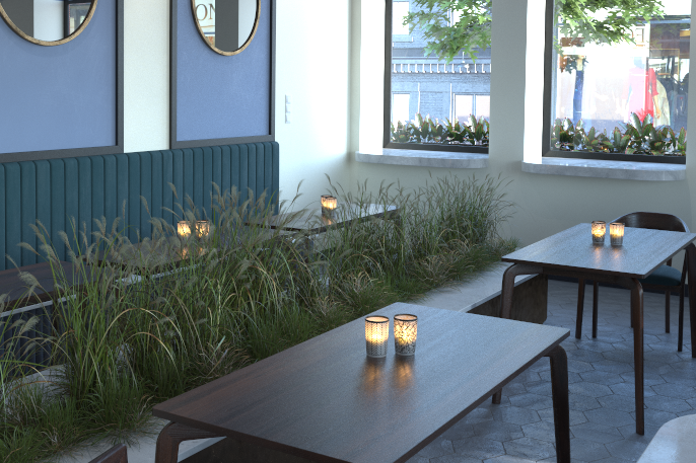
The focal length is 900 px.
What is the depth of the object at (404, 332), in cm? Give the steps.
Edge pixels: (405, 313), (405, 355)
Physical span: about 13.6 cm
Span in pixels = 355 - 313 = 42 px
Depth = focal length * physical span / span in pixels = 900 * 13.6 / 42 = 291.4 cm
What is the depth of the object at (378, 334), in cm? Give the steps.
Edge pixels: (377, 315), (377, 358)
Physical span: about 13.7 cm
Span in pixels = 358 - 315 = 43 px
Depth = focal length * physical span / span in pixels = 900 * 13.7 / 43 = 286.7 cm
